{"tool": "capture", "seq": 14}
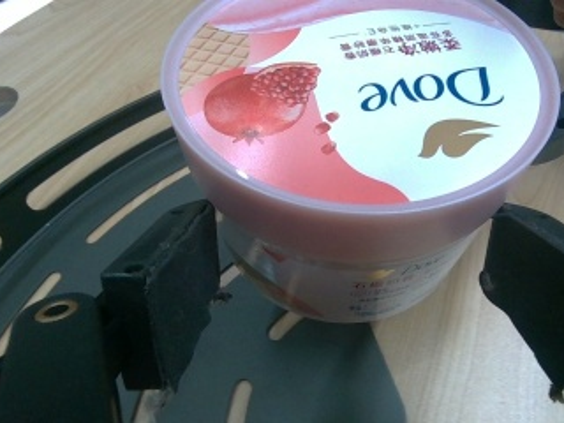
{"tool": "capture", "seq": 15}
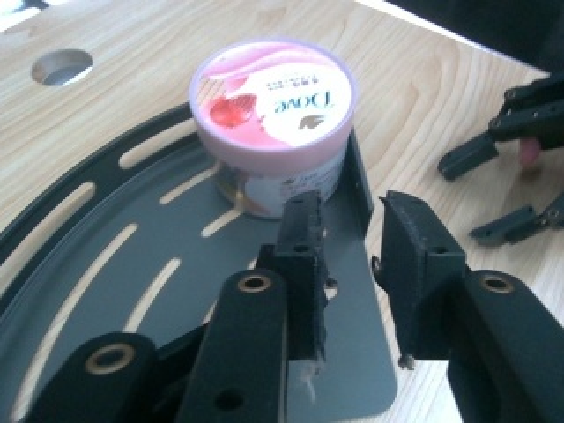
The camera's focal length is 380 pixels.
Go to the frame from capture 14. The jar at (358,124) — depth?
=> 7.3 centimeters
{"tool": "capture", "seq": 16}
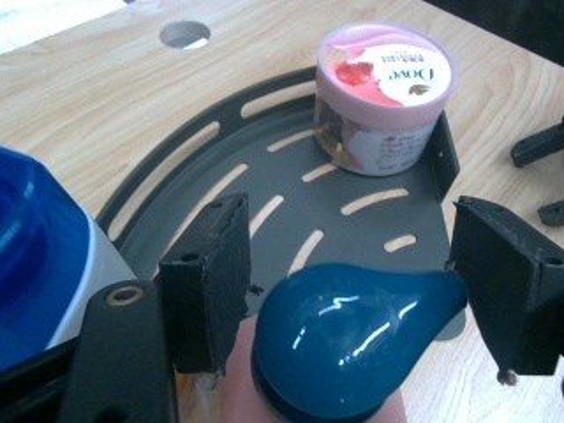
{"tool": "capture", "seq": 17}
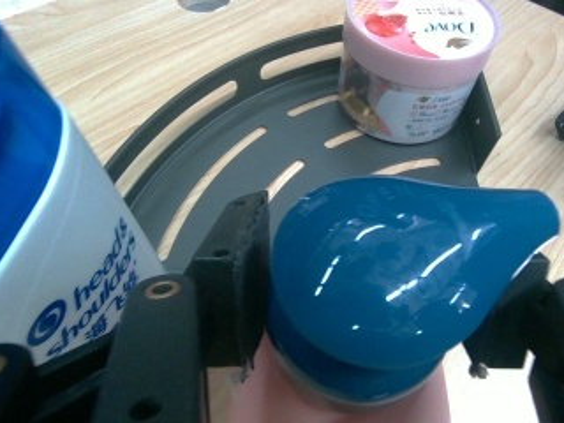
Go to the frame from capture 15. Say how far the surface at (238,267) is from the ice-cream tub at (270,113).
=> 9.5 centimeters
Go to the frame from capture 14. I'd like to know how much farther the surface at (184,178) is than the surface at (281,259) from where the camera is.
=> 16.2 centimeters
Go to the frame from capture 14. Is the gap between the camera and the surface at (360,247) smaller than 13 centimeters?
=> yes
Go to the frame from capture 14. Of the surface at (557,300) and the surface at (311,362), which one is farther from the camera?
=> the surface at (311,362)
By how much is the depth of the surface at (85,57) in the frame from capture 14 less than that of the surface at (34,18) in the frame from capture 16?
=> 112.0 centimeters
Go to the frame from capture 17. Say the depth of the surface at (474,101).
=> 25.1 centimeters
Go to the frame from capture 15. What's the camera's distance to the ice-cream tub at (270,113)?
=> 21.2 centimeters
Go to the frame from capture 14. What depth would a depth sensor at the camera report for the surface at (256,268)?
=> 9.6 centimeters
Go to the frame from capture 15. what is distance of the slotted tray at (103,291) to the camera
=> 23.6 centimeters
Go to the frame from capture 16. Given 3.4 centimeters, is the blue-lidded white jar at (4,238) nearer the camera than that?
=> no
